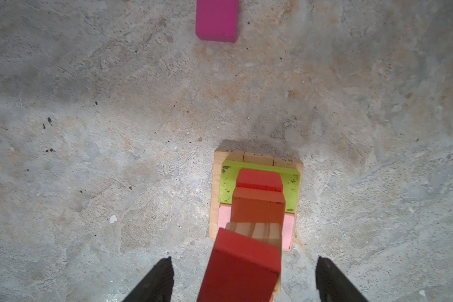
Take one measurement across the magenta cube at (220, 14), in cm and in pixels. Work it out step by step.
Physical size: about 3.1 cm
Edge pixels: (196, 13), (237, 15)
Size in the image = sqrt((237 - 196)^2 + (15 - 13)^2) = 41 px
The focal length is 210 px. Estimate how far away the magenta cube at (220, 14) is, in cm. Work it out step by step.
Distance = focal length * physical size / size in the image = 210 * 3.1 / 41 = 15.9 cm
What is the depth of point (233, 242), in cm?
9.1
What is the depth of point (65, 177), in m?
0.201
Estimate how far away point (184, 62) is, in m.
0.175
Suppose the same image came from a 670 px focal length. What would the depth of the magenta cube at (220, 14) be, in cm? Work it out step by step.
Distance = focal length * physical size / size in the image = 670 * 3.1 / 41 = 50.7 cm
